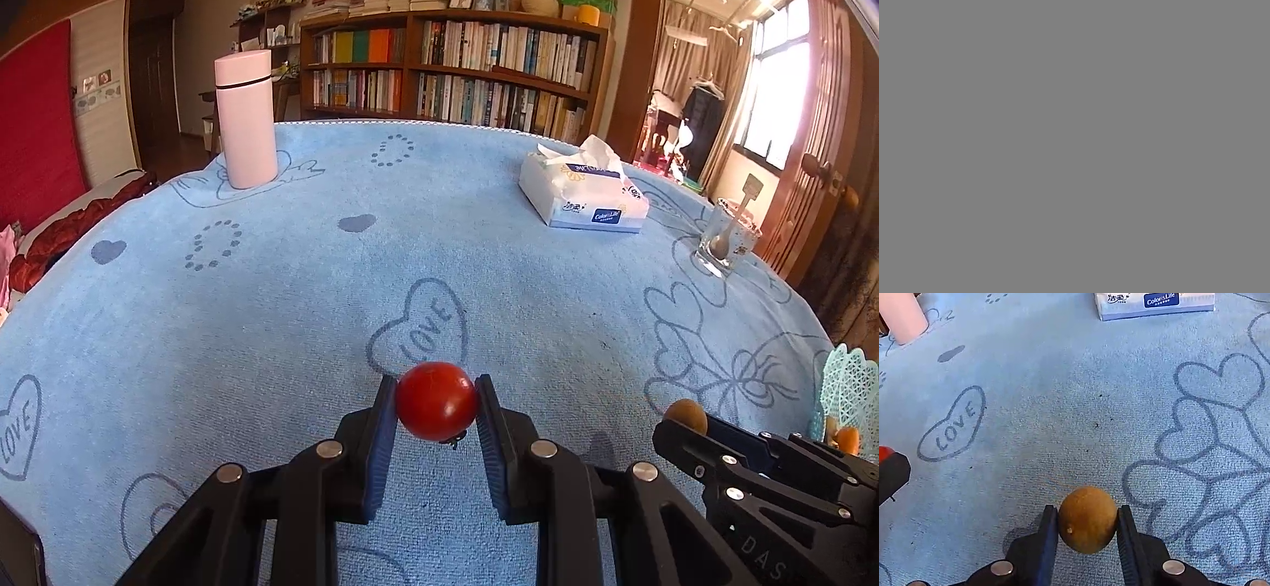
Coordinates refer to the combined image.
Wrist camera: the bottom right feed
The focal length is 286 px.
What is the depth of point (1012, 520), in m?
0.160
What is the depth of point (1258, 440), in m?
0.157
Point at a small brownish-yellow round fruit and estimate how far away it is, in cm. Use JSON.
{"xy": [1088, 527], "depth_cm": 10.7}
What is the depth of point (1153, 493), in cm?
15.3
